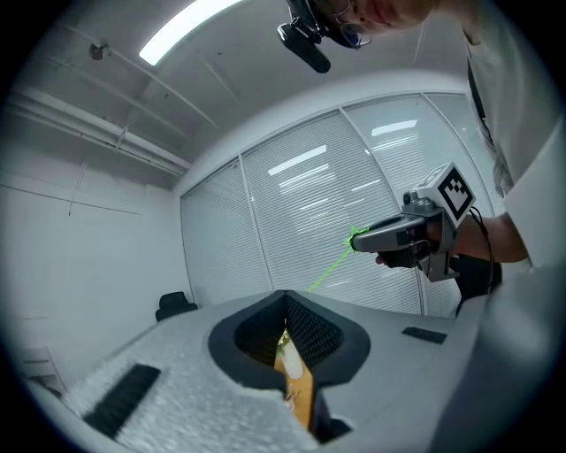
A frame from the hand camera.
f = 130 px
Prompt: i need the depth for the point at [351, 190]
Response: 35.6 in.

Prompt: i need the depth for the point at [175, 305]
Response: 45.1 in.

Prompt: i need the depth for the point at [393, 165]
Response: 31.6 in.

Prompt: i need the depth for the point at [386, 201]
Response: 32.0 in.

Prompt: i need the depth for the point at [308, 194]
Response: 39.8 in.

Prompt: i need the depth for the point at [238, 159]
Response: 50.5 in.

